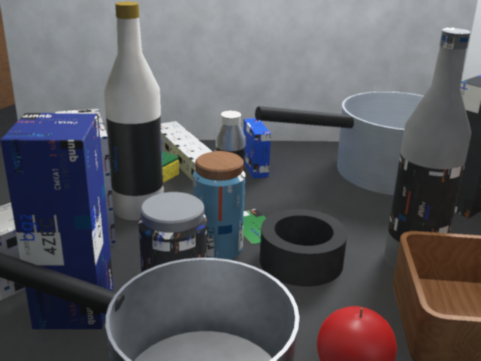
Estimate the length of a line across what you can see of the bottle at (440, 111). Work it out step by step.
Physical span ≈ 24.1 cm
Edge pixels: (421, 231), (454, 28)
Span in pixels = √((454 - 421)² + (231 - 28)²) = 206 px
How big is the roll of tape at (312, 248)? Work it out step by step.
Physical span ≈ 10.6 cm
Edge pixels: (260, 245), (345, 250)
Span in pixels = √((345 - 260)² + (250 - 245)²) = 85 px
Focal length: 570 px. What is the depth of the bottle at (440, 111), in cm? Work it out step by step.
Distance = focal length · physical span / span in pixels = 570 · 24.1 / 206 = 66.7 cm
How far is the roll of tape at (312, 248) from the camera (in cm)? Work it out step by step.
Distance = focal length · physical span / span in pixels = 570 · 10.6 / 85 = 71.1 cm
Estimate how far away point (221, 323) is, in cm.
61.5
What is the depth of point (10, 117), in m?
3.849
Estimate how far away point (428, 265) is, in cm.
71.1
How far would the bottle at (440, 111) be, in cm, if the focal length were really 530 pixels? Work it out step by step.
Distance = focal length · physical span / span in pixels = 530 · 24.1 / 206 = 62.0 cm
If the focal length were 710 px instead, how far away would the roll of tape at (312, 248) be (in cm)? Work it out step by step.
Distance = focal length · physical span / span in pixels = 710 · 10.6 / 85 = 88.5 cm
